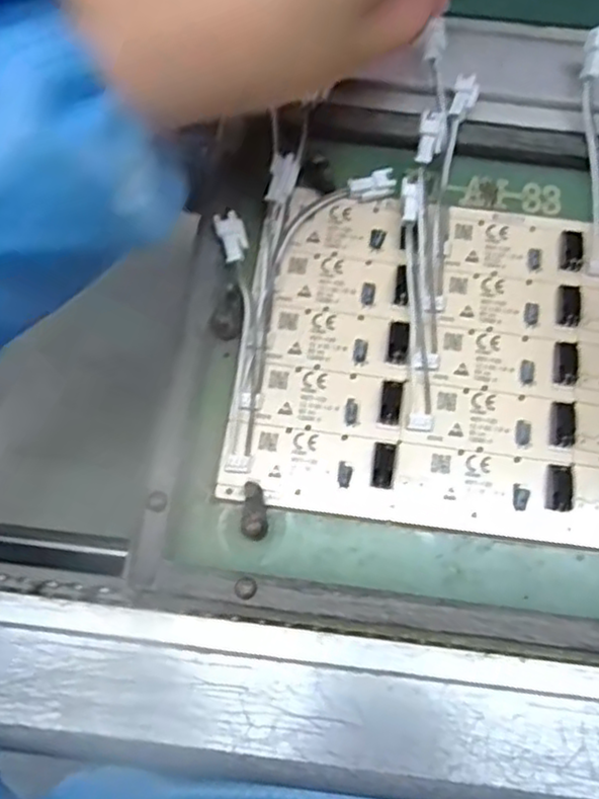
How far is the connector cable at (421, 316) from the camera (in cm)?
27.5
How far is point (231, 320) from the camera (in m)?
0.264
